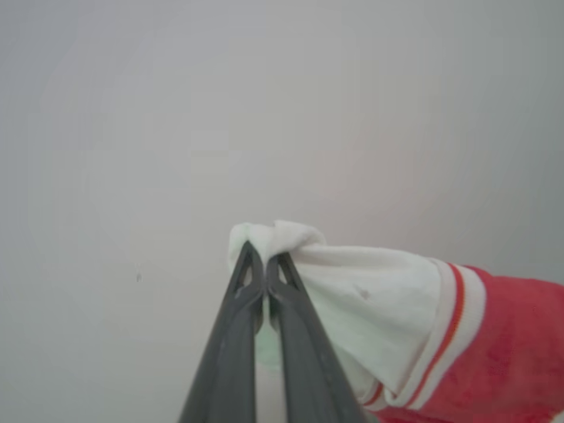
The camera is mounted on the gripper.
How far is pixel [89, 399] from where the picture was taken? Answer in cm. 37.5
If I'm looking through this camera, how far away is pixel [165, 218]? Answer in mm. 336
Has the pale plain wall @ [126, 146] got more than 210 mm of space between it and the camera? Yes
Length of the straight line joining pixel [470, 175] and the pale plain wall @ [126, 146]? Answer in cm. 45.7
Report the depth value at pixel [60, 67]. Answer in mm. 290
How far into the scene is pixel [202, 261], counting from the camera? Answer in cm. 35.3
